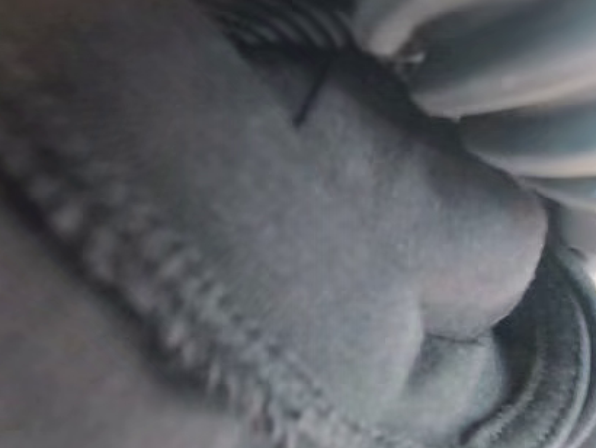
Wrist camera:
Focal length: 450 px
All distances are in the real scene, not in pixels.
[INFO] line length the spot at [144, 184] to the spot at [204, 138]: 1 cm
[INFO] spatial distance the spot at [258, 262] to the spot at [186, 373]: 2 cm
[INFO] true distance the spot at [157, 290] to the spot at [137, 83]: 3 cm
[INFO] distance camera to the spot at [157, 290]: 7 cm
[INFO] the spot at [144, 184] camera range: 7 cm
